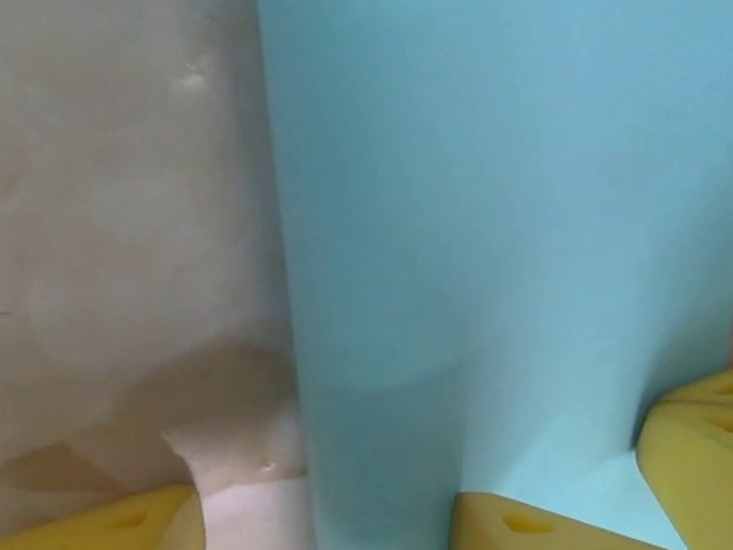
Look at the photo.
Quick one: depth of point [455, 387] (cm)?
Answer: 10.3 centimeters
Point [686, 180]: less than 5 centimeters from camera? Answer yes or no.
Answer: no
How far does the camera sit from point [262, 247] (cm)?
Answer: 8.3 centimeters
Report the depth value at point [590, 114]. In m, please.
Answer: 0.098 meters
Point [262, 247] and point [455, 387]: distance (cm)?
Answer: 3.9 centimeters
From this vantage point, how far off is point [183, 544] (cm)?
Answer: 8.2 centimeters
